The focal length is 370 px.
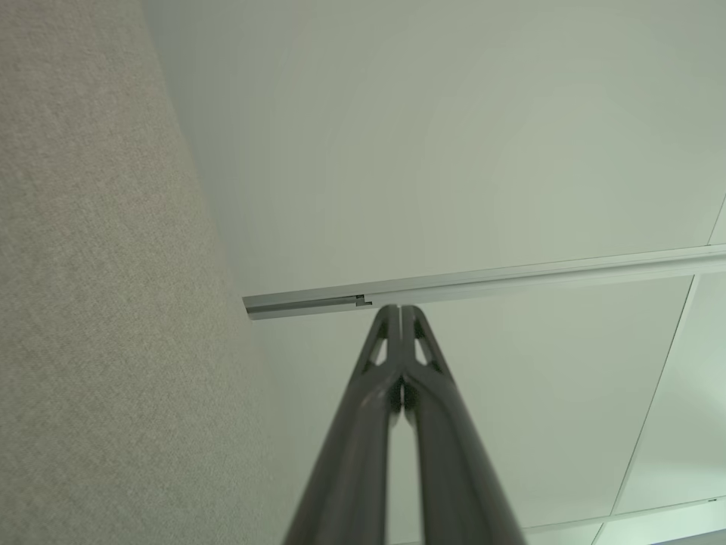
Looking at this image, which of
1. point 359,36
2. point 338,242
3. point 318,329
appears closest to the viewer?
point 359,36

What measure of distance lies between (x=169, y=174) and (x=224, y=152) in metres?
0.375

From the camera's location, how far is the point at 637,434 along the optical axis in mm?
906

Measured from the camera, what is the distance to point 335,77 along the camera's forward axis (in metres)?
0.590

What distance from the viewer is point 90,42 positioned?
0.757 feet

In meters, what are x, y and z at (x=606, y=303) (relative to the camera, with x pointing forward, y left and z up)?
(0.741, -0.525, -0.065)

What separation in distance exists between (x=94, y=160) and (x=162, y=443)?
16.8 centimetres

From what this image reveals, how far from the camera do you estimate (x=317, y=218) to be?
69.4 centimetres

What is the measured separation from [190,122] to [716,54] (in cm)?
85.7

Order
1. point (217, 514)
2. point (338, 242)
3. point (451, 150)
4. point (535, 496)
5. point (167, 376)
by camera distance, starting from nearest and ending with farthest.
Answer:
point (167, 376) < point (217, 514) < point (451, 150) < point (338, 242) < point (535, 496)

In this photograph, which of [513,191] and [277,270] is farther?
[277,270]

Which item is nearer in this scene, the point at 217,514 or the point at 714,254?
the point at 217,514

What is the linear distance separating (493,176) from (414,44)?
246 mm

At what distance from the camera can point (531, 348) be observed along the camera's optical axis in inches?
31.40

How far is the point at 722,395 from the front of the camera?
844 mm

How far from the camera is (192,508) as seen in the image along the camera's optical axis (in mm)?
253

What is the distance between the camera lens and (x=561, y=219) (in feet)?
2.214

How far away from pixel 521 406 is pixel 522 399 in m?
0.025

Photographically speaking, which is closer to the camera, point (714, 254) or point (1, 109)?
point (1, 109)

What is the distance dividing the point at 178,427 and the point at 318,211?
0.485 m

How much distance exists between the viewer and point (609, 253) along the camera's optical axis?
69.7cm

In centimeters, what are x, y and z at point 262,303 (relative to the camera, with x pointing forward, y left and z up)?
(78.2, 20.2, -6.3)

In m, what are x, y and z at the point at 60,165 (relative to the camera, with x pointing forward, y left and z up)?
(0.195, 0.146, 0.052)
